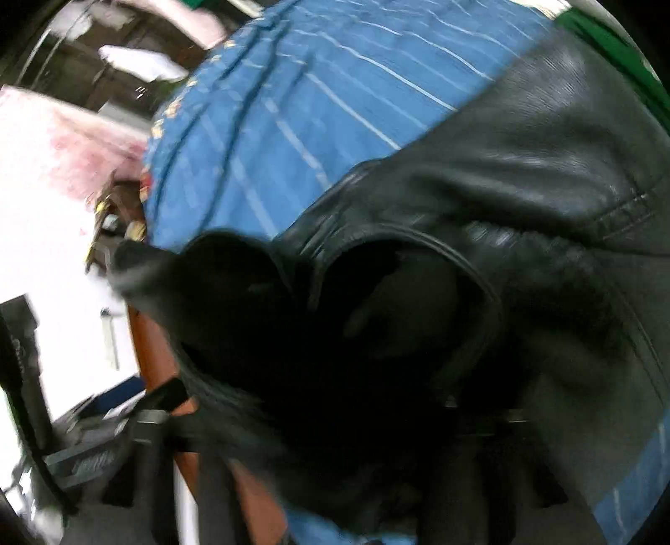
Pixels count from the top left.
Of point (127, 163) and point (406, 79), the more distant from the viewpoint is point (127, 163).
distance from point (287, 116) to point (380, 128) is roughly 4.7 inches
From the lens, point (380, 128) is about 7.2 inches away.
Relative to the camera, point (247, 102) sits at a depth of 11.1 inches.
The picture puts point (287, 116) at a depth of 9.3 inches.
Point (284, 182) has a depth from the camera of 8.7 inches.
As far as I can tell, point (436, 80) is 6.5 inches from the camera.
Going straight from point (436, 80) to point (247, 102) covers 10.1 inches.
